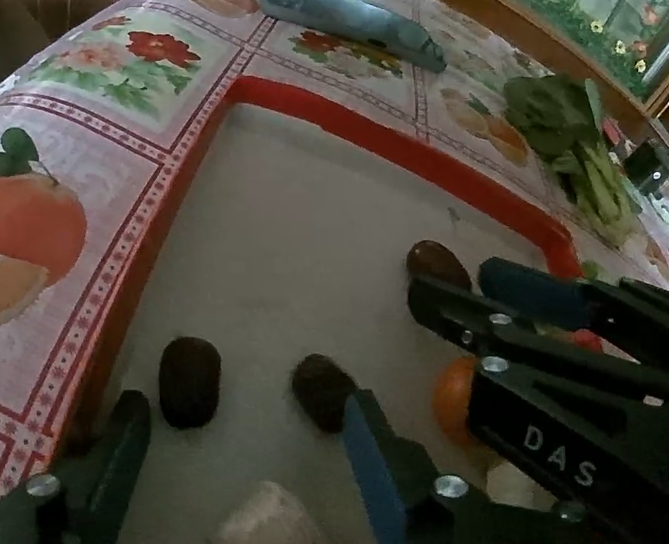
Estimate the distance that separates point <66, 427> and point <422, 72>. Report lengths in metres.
0.348 metres

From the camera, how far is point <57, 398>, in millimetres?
106 millimetres

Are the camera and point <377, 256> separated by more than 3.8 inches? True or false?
True

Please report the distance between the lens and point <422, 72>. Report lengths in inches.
13.1 inches

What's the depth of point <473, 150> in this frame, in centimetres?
29.0 centimetres

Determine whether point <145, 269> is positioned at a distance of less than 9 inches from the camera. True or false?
True

